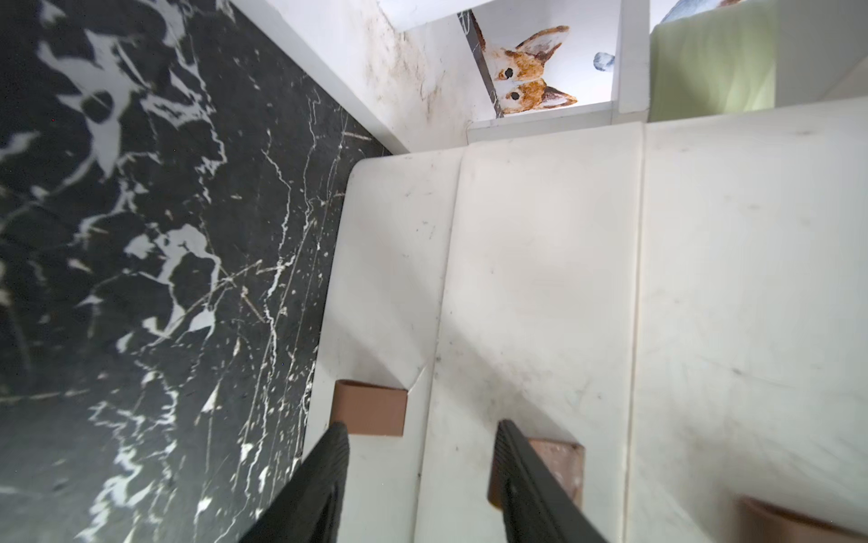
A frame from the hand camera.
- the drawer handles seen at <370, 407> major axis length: 3.4 cm
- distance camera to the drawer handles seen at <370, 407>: 14.1 cm
